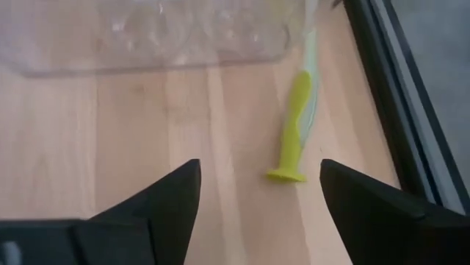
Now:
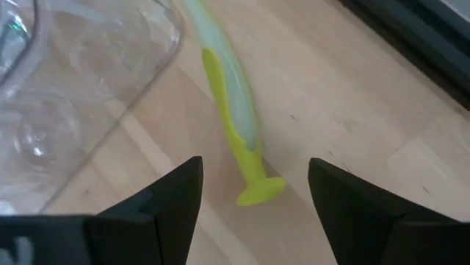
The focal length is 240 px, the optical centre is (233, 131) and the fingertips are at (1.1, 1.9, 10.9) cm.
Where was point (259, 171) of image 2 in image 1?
[296, 163]
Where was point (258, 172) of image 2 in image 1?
[296, 162]
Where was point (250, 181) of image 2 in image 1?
[287, 165]
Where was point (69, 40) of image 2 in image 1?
out of view
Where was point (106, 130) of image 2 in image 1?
[192, 63]
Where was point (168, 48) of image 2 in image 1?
[273, 54]
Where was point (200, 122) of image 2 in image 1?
[263, 109]
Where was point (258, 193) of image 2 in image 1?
[283, 174]
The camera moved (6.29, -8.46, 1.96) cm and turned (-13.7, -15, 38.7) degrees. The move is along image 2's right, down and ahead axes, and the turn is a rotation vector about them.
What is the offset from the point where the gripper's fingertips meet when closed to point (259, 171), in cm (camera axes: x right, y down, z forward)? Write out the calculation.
In image 1: (296, 163)
Lens distortion: small
Without the rotation = (296, 163) rotated by (13.7, 15, -38.7) degrees = (354, 34)
Disparity in y = 34 − 171 = -137 px
Pixels from centre = 34 − 131 = -97 px
Depth = (focal length × move down − pixels from centre × move ahead) ÷ disparity = (240 × (-8.46) − (-97) × 1.96) ÷ (-137) = (-2030.4 − (-190.12)) ÷ (-137) = -1840.28 ÷ (-137) = 13.4 cm
Right of the camera = (x − centre x) × depth ÷ focal length = (259 − 233) × 13.4 ÷ 240 = 1.5 cm
Down from the camera = (y − centre y) × depth ÷ focal length = (171 − 131) × 13.4 ÷ 240 = 2.2 cm
From the fingertips = (right, down, depth) − fingertips = (1.5, 2.2, 13.4) − (1.1, 1.9, 10.9) = (0.4, 0.3, 2.5) cm
Between the fingers? no
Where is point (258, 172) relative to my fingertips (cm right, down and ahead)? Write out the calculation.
In image 1: (296, 162)
Lens distortion: small
Without the rotation = (296, 162) rotated by (13.7, 15, -38.7) degrees = (354, 33)
Disparity in y = 33 − 172 = -139 px
Pixels from centre = 33 − 131 = -98 px
Depth = (focal length × move down − pixels from centre × move ahead) ÷ disparity = (240 × (-8.46) − (-98) × 1.96) ÷ (-139) = (-2030.4 − (-192.08)) ÷ (-139) = -1838.32 ÷ (-139) = 13.2 cm
Right of the camera = (x − centre x) × depth ÷ focal length = (258 − 233) × 13.2 ÷ 240 = 1.4 cm
Down from the camera = (y − centre y) × depth ÷ focal length = (172 − 131) × 13.2 ÷ 240 = 2.3 cm
From the fingertips = (right, down, depth) − fingertips = (1.4, 2.3, 13.2) − (1.1, 1.9, 10.9) = (0.3, 0.4, 2.3) cm
Between the fingers? no
